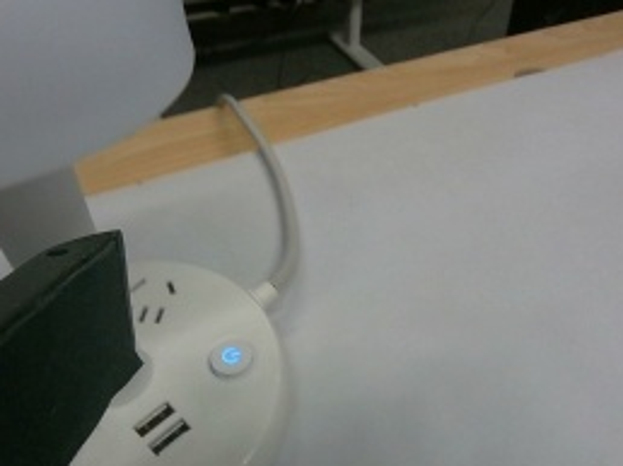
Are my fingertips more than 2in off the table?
yes
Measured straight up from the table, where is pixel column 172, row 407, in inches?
1.2
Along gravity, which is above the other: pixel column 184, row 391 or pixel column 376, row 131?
pixel column 184, row 391
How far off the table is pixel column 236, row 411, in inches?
1.2
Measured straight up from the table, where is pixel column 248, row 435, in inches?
1.1
